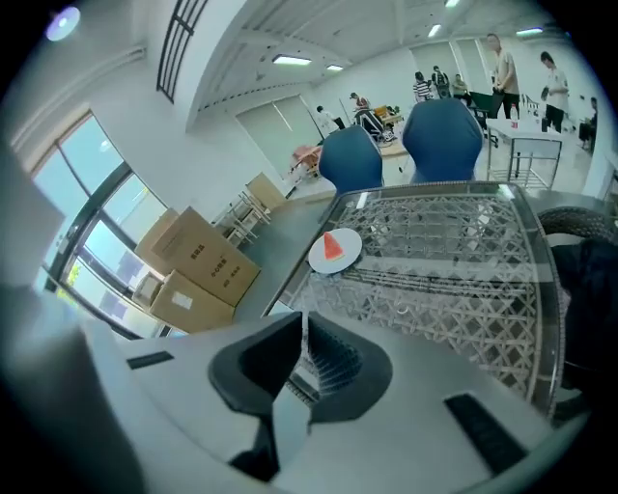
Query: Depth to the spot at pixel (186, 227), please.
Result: approximately 1.16 meters
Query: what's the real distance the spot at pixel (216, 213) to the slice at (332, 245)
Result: approximately 3.05 meters
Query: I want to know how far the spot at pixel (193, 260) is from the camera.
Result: approximately 1.23 meters
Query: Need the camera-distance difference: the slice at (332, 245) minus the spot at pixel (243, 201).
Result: approximately -2.25 meters
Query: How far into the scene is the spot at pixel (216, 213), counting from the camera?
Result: approximately 2.64 meters
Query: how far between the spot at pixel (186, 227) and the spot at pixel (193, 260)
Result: approximately 0.34 meters
